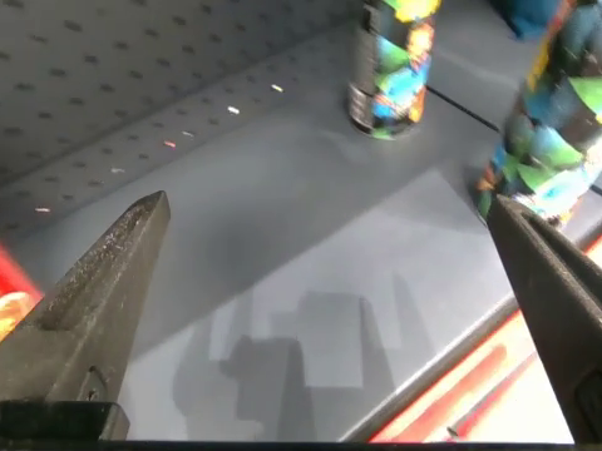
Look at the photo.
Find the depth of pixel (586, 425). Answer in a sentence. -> Pixel (586, 425) sits 3.2 in from the camera.
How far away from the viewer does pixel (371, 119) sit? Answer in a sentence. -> The range from the camera to pixel (371, 119) is 14.8 in.
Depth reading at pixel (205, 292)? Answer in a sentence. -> The z-distance from the camera to pixel (205, 292) is 12.1 in.
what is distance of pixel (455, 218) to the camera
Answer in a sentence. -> Pixel (455, 218) lies at roughly 13.2 in from the camera.
